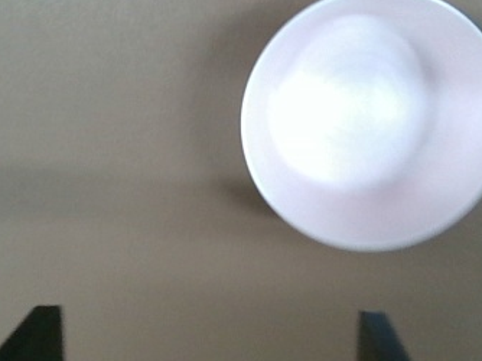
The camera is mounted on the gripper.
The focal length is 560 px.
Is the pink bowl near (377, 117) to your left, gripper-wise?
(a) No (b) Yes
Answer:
a
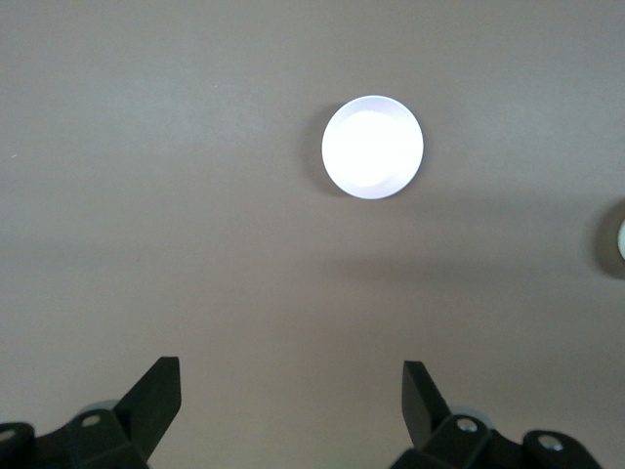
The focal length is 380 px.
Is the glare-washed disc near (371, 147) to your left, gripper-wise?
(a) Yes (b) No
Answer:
b
